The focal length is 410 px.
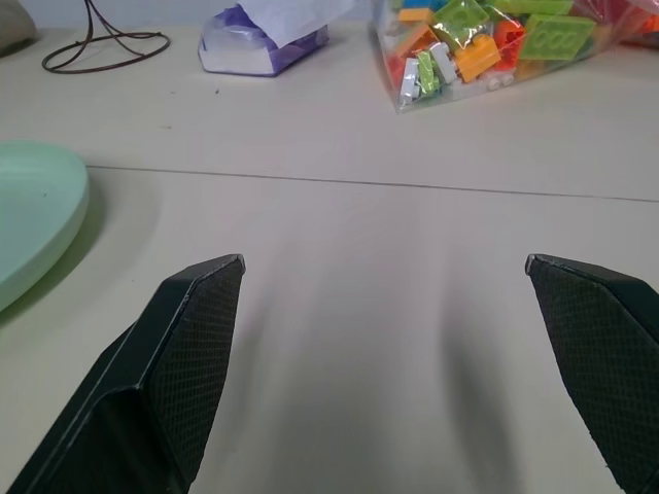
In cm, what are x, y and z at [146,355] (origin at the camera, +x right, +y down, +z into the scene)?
(-2.7, 1.6, 6.1)

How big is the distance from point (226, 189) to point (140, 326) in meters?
0.196

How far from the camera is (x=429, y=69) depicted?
0.310 m

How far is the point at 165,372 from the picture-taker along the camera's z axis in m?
0.062

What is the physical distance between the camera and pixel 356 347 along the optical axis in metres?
0.163

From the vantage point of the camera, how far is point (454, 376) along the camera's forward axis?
15.1 cm

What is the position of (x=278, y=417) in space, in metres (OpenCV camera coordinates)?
(-0.016, 0.061, 0.144)

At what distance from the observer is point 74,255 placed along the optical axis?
211mm

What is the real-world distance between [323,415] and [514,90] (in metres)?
0.308

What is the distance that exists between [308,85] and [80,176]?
217 mm

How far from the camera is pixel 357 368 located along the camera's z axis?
6.15 inches

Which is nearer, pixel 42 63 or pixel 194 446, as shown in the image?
pixel 194 446

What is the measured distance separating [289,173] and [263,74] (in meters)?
0.189

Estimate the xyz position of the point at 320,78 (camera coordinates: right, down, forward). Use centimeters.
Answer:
(-0.3, -15.9, 38.3)

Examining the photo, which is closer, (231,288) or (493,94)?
(231,288)

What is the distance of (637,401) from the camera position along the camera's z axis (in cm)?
6.5

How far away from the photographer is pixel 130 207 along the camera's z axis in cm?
24.4

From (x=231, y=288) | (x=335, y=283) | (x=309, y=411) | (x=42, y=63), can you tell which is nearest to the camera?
(x=231, y=288)

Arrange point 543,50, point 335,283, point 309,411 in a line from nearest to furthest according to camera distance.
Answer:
point 309,411, point 335,283, point 543,50

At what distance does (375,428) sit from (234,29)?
1.255 ft

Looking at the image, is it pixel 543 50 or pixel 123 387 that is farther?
pixel 543 50

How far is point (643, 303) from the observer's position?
6.8 centimetres
